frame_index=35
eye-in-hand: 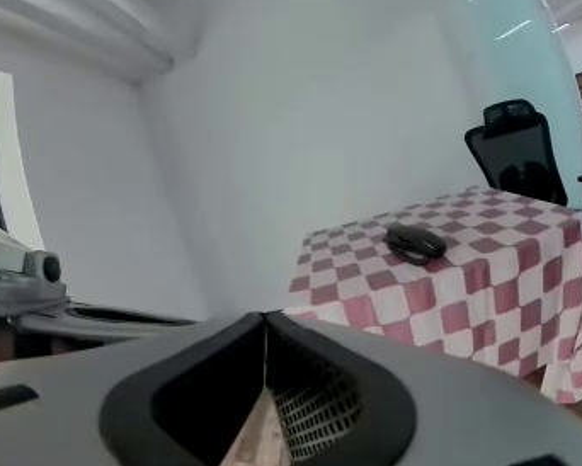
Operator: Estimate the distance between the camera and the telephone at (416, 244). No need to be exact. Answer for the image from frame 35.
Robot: 0.6 m
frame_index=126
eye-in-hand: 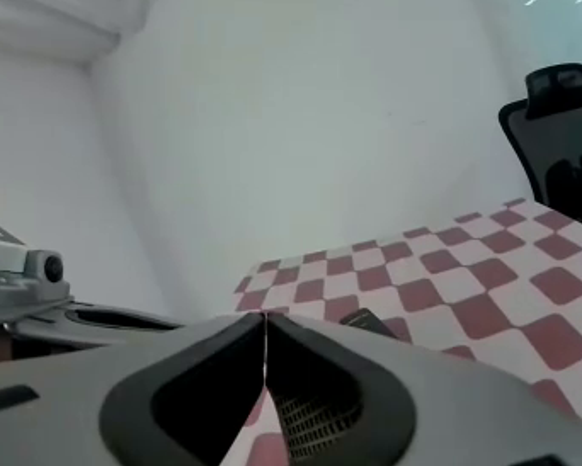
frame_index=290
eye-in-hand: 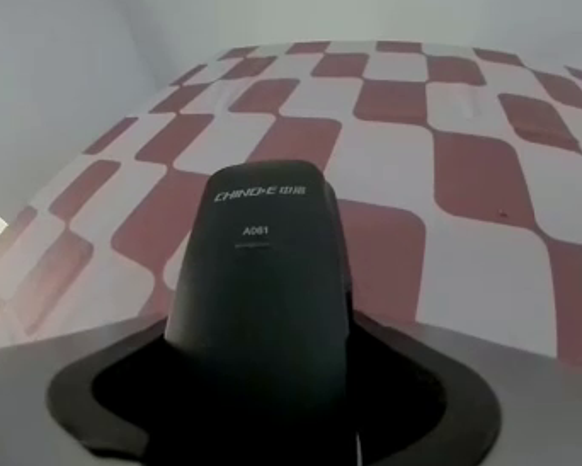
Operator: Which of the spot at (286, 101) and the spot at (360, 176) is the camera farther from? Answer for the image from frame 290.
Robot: the spot at (286, 101)
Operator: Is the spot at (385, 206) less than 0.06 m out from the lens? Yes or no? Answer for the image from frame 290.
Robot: no
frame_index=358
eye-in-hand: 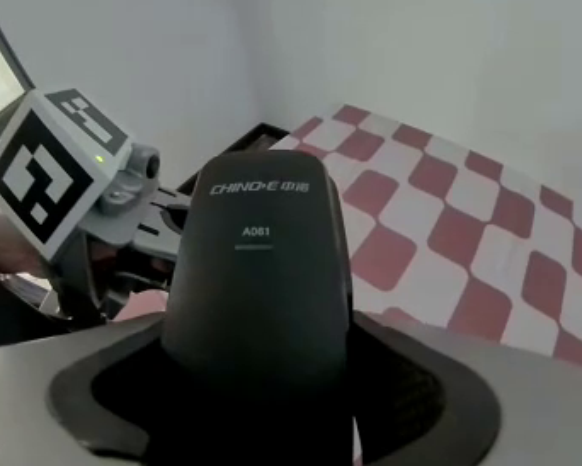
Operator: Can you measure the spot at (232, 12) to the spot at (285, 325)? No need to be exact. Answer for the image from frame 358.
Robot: 1.5 m
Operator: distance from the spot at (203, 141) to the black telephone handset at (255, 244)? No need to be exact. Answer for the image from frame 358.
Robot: 1.5 m
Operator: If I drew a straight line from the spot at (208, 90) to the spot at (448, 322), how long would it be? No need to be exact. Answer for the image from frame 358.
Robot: 1.4 m
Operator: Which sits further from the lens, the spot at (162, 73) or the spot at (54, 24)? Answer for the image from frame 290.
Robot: the spot at (162, 73)
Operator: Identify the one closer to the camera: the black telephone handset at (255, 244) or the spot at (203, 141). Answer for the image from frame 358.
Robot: the black telephone handset at (255, 244)
